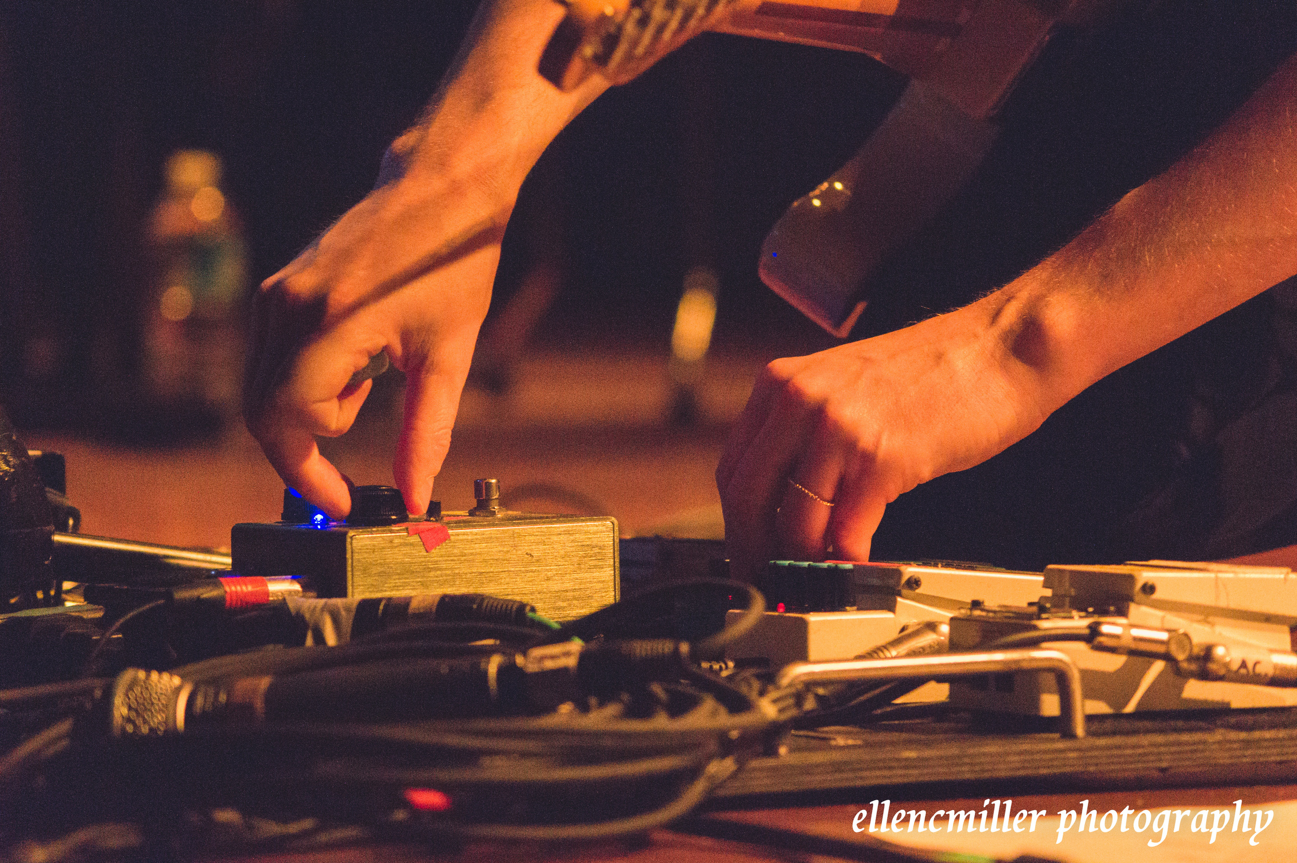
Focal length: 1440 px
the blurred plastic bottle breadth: 7.5 centimetres
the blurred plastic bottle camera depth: 116.4 centimetres
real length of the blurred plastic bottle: 20.5 centimetres
